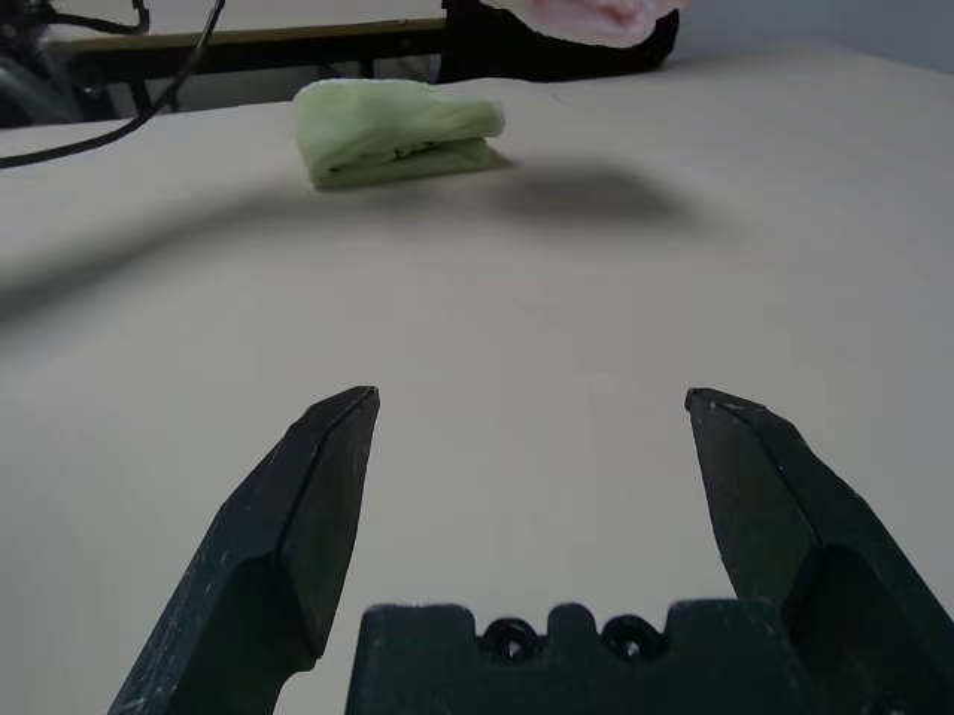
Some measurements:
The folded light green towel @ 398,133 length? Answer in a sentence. Along its longest axis, the folded light green towel @ 398,133 measures 7.2 inches.
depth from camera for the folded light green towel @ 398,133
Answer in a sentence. The folded light green towel @ 398,133 sits 19.5 inches from the camera.
